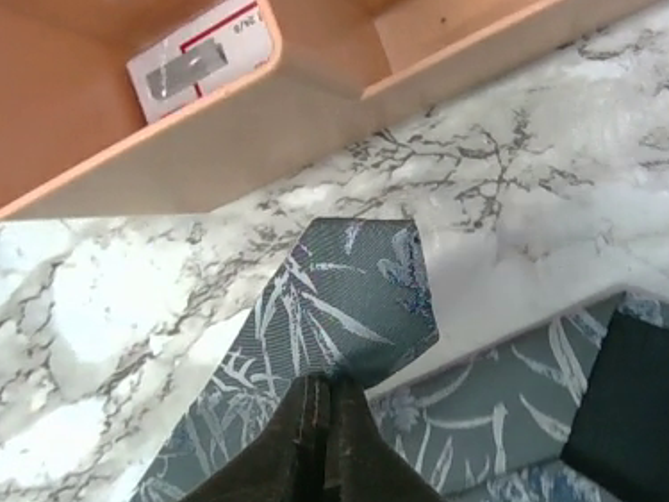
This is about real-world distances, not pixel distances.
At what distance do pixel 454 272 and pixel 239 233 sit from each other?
74 mm

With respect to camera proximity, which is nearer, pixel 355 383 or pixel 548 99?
pixel 355 383

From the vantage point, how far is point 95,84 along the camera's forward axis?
216 millimetres

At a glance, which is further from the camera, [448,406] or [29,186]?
[448,406]

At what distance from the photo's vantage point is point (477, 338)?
21.1 cm

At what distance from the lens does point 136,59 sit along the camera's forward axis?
23.0cm

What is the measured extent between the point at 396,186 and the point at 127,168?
8.7cm

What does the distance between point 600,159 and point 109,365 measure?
186mm

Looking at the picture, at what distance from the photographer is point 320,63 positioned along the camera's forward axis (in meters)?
0.148

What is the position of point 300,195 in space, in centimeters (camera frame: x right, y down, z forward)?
(-1.1, -1.8, 23.0)

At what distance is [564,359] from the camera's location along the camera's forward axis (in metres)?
0.196

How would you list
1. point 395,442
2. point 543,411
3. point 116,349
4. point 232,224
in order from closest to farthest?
1. point 543,411
2. point 395,442
3. point 232,224
4. point 116,349

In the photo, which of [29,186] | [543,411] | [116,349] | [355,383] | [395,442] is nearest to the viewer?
[355,383]

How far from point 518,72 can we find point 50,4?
131 mm

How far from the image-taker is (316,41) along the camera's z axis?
0.149 metres

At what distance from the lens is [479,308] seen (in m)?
0.210

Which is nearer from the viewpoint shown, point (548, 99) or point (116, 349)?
point (548, 99)

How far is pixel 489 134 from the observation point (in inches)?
8.13

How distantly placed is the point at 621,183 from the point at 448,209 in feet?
0.163

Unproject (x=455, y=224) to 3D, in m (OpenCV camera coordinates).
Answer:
(0.037, -0.008, 0.212)

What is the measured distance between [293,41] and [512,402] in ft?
0.404

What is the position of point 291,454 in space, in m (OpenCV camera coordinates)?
(-0.006, 0.029, 0.097)

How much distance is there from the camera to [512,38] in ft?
0.569
